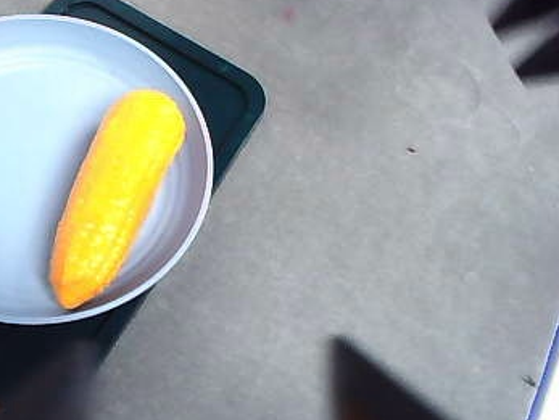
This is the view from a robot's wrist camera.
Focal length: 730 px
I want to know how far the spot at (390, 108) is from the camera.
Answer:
526 millimeters
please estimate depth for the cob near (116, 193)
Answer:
417 millimeters
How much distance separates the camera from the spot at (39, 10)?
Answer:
494 millimeters
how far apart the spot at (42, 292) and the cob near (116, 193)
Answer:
70 millimeters
